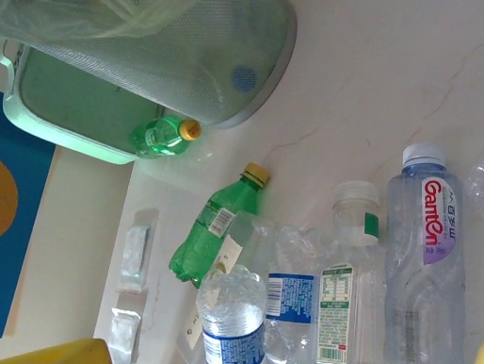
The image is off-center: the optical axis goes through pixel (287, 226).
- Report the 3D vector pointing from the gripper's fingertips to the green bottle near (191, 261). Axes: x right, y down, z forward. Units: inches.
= -4.4, 0.3, 13.0
